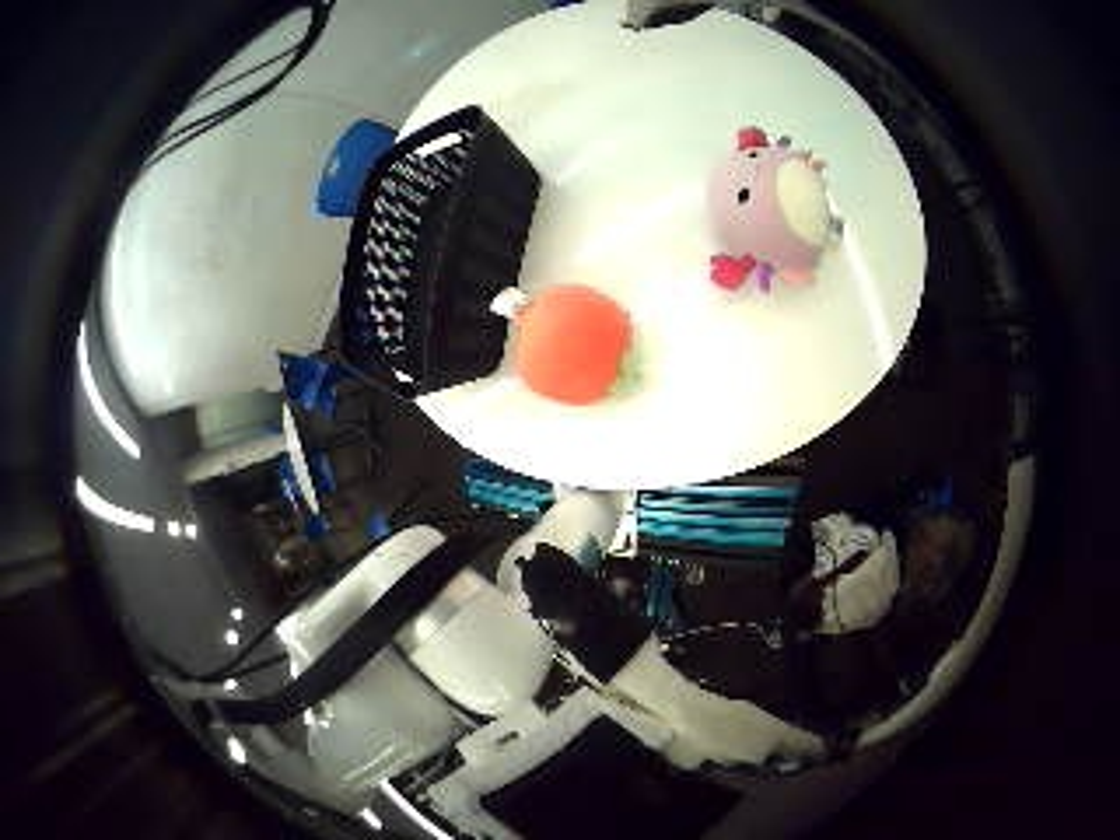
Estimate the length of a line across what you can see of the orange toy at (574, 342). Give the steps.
Actual size ≈ 10.6 cm
Opposite edges: (574, 288), (574, 404)
Size in pixels = 404 − 288 = 116 px
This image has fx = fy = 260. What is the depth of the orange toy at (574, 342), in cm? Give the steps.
Distance = focal length × actual size / size in pixels = 260 × 10.6 / 116 = 23.8 cm
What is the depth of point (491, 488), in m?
0.524
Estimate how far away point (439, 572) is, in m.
0.173
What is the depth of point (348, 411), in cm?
242.9
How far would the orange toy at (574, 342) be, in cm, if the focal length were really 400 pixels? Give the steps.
Distance = focal length × actual size / size in pixels = 400 × 10.6 / 116 = 36.6 cm
